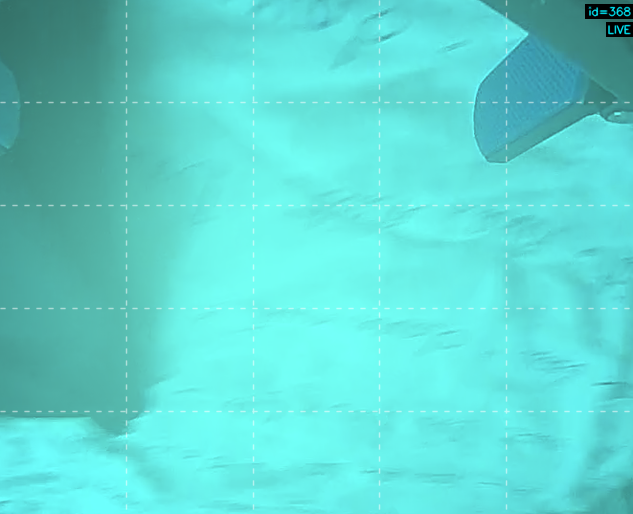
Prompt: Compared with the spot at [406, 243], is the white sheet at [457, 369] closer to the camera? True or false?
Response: False.

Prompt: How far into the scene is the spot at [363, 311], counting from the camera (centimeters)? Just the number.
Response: 28.4

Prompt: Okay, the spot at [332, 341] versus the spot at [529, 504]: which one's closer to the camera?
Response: spot at [332, 341]

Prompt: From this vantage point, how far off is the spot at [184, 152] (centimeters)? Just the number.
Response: 21.5

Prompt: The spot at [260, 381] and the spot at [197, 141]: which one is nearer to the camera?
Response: spot at [197, 141]

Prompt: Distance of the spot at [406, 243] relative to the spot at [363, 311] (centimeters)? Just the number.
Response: 4.2

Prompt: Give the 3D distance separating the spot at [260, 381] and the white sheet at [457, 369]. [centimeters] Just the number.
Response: 9.1

